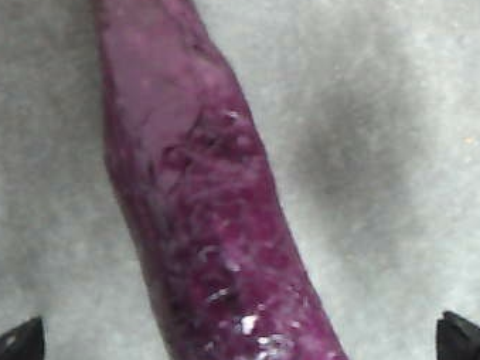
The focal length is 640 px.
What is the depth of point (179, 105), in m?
0.132
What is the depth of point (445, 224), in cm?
18.4
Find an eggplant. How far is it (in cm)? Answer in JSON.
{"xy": [224, 291], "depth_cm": 12.4}
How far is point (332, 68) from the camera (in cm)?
17.8
